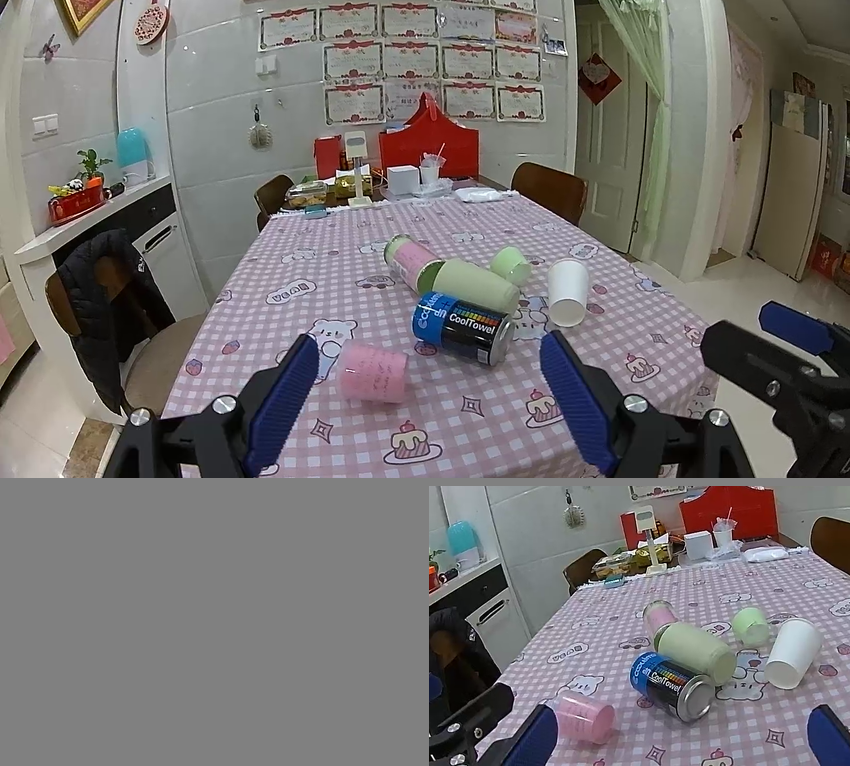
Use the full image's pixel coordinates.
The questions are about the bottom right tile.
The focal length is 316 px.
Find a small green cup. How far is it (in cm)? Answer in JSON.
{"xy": [750, 626], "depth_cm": 50.8}
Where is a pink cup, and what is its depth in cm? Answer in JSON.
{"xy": [586, 720], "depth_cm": 36.1}
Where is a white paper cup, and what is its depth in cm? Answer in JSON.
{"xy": [792, 653], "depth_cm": 39.9}
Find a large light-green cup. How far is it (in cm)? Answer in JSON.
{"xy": [697, 653], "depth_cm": 43.3}
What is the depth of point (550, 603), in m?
1.713
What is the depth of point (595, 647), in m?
0.648
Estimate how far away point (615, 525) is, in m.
1.522
